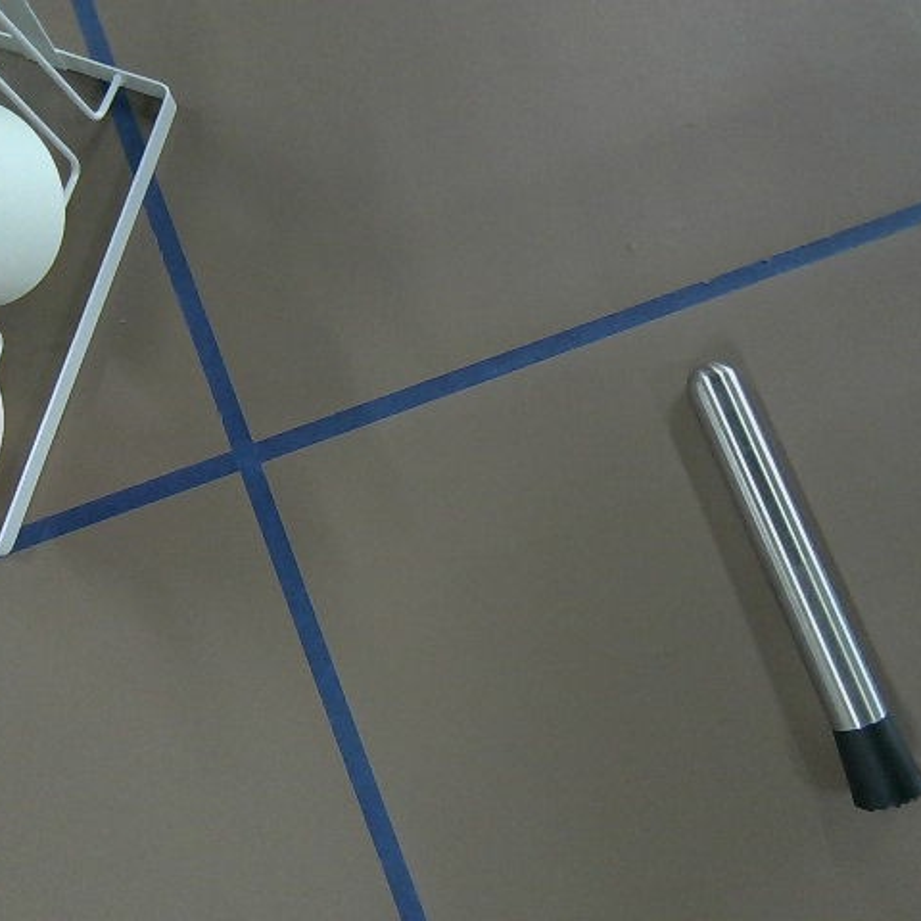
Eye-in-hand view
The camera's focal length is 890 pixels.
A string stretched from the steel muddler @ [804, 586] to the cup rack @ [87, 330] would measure 347 mm.
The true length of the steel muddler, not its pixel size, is 214 mm.
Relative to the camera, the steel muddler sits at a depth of 406 mm.
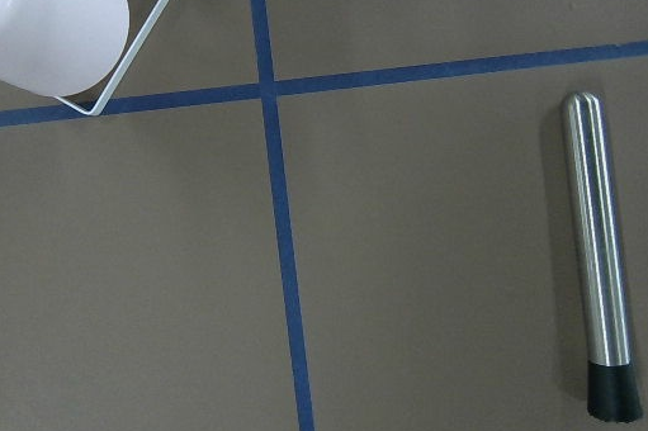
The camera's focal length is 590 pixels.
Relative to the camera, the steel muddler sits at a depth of 383 mm.
